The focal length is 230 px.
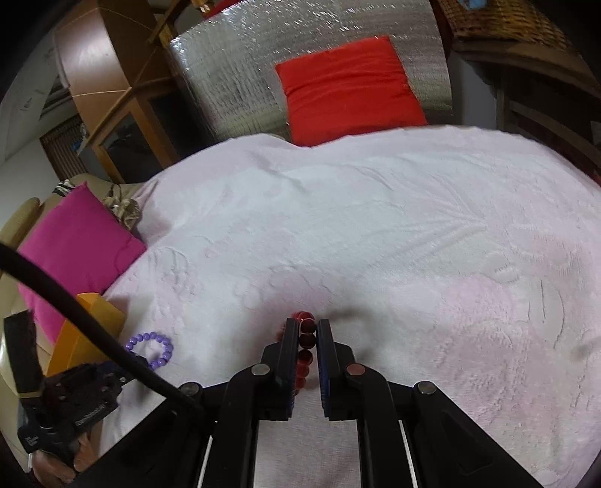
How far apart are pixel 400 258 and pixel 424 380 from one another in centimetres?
10.1

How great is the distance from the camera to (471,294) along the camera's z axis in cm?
13.6

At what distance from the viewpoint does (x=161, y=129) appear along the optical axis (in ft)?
2.086

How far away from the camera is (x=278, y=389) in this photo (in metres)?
0.073

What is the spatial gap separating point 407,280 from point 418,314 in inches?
1.15

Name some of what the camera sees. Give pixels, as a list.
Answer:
- red bracelet (305,339)

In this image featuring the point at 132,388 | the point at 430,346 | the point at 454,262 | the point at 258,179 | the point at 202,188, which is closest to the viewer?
the point at 430,346

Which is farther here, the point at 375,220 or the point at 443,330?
the point at 375,220

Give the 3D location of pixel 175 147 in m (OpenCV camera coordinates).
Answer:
(-0.505, -0.459, 0.719)

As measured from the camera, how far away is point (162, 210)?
0.499 meters

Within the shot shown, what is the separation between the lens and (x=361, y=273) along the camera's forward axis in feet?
0.604

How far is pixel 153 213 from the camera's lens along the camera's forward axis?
1.657ft

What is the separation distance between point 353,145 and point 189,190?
377 millimetres

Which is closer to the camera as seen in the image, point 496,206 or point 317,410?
point 317,410

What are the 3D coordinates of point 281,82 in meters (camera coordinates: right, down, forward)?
(-0.080, -0.636, 0.617)

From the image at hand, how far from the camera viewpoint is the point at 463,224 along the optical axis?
0.184 metres

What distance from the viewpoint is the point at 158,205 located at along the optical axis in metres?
0.498

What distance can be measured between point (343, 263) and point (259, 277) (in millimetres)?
85
